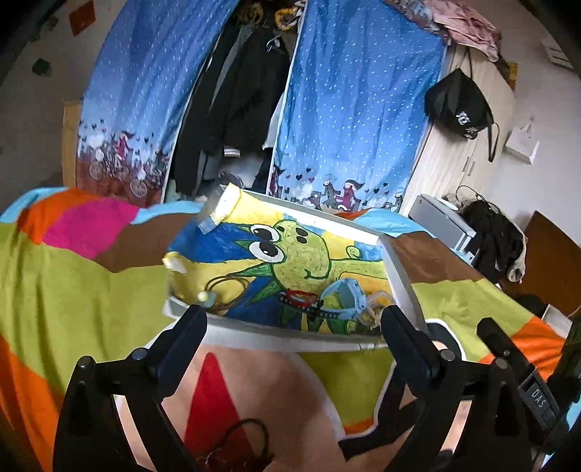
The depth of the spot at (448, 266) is 481 mm.
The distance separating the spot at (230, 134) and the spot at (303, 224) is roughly 650 mm.
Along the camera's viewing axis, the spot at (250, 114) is 801 mm out.
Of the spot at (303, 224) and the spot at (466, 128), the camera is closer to the spot at (303, 224).
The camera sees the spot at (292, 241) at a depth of 377 mm.
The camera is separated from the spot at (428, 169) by 963 mm.
